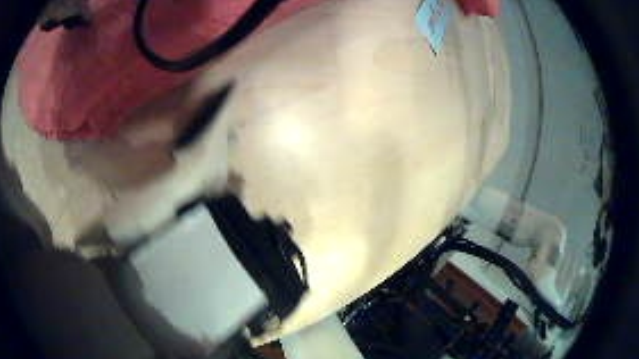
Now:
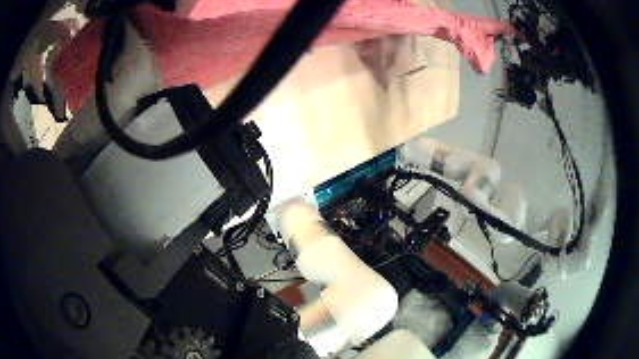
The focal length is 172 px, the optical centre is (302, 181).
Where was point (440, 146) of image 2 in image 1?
[510, 201]
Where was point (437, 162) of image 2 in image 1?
[507, 225]
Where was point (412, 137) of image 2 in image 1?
[477, 189]
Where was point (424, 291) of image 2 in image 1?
[458, 358]
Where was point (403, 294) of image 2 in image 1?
out of view
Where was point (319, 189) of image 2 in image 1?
hidden
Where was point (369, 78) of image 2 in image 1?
[457, 110]
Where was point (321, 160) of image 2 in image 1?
[366, 274]
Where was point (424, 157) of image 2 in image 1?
[489, 218]
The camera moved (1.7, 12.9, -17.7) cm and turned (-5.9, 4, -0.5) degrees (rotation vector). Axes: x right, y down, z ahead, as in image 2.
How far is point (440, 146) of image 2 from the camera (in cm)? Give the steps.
Same point in image 1: (510, 201)
Lens distortion: too large to triangulate
Depth by eye ≈ 41.8 cm
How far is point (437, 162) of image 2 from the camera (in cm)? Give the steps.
Same point in image 1: (507, 225)
Lens distortion: too large to triangulate
Depth by eye ≈ 41.6 cm
